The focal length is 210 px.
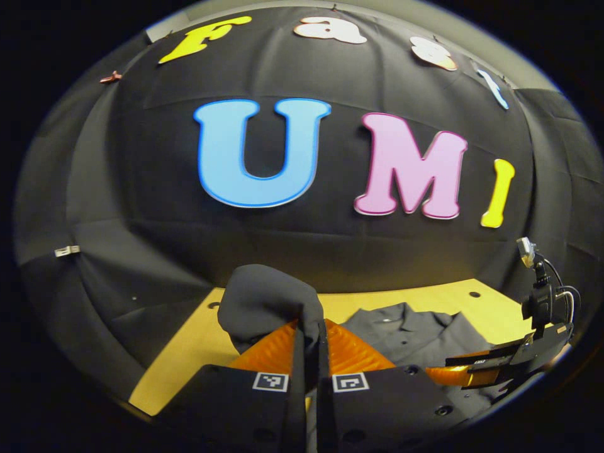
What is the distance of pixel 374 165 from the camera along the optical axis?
449 millimetres

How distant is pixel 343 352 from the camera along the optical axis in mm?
86

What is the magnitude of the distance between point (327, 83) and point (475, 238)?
74.0 cm

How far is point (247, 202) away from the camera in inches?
18.36

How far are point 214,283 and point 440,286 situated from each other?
32.91 inches

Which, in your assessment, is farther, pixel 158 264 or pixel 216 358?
pixel 158 264

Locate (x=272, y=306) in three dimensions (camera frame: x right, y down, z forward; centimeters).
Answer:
(-2.4, 7.0, 14.5)

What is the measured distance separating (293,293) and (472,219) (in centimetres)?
68.2

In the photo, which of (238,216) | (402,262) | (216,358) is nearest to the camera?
(216,358)

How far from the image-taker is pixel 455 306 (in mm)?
470

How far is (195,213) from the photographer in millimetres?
479

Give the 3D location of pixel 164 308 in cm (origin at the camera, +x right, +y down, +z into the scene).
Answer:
(-47.4, 31.2, 51.5)

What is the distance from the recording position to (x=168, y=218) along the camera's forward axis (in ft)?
1.566

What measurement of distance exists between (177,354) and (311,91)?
0.775 m

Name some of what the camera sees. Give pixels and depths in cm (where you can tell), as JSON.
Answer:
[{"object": "shirt", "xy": [414, 337], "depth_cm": 36.5}, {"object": "table", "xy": [496, 307]}]

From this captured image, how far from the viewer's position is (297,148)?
0.436 meters

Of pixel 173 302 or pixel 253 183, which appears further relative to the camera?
pixel 173 302

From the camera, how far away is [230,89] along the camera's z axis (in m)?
0.371
